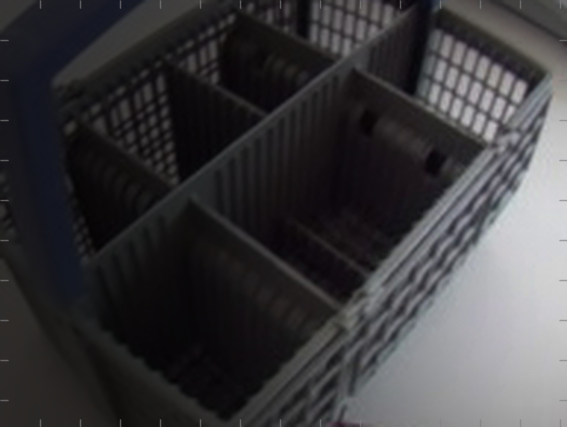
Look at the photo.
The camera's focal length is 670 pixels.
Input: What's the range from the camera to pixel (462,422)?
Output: 0.304 m
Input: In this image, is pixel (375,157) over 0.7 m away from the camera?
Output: no
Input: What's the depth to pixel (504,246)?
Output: 0.370 m
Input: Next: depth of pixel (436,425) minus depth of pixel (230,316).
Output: 0.042 m
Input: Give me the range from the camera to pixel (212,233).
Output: 0.243 m
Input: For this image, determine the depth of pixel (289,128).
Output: 0.277 m
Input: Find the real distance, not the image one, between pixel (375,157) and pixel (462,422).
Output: 0.132 m
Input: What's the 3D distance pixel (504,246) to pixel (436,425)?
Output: 0.118 m
